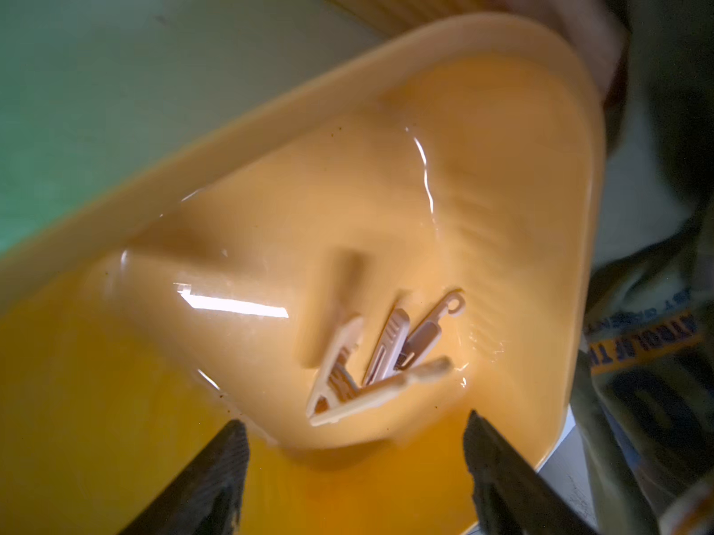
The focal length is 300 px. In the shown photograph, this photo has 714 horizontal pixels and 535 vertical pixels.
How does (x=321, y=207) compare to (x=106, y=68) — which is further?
(x=321, y=207)

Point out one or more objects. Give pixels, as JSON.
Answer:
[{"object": "yellow tray", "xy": [467, 116]}]

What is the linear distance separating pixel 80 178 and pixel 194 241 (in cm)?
3.5

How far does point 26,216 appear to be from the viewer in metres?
0.090

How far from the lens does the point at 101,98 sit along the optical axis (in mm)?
85

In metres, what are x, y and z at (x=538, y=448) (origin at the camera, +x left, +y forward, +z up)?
(-0.108, 0.178, -0.100)

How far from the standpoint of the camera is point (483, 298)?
16.2 cm

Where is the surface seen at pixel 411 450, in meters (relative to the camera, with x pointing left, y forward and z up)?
(-0.039, 0.219, -0.125)

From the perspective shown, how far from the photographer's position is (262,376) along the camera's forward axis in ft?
0.484

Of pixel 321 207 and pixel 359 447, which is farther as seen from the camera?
pixel 359 447

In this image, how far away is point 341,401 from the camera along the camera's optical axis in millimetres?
159

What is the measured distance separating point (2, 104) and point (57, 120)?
0.011 metres

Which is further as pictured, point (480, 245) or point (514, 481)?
point (480, 245)

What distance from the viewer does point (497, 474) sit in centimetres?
7.5

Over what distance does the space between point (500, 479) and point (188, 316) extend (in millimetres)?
117

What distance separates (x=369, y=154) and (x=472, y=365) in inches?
6.26

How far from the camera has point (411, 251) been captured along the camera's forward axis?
0.150m

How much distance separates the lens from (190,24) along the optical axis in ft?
0.278
